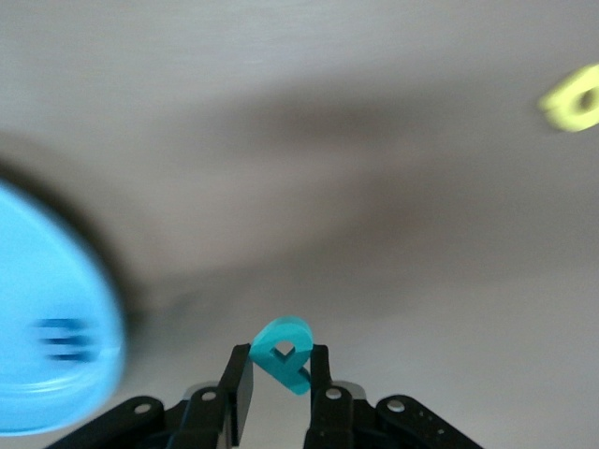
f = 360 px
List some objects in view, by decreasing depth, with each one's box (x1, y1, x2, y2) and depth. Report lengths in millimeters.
1. blue plastic bowl: [0, 181, 124, 436], 231 mm
2. yellow plastic letter: [539, 65, 599, 132], 169 mm

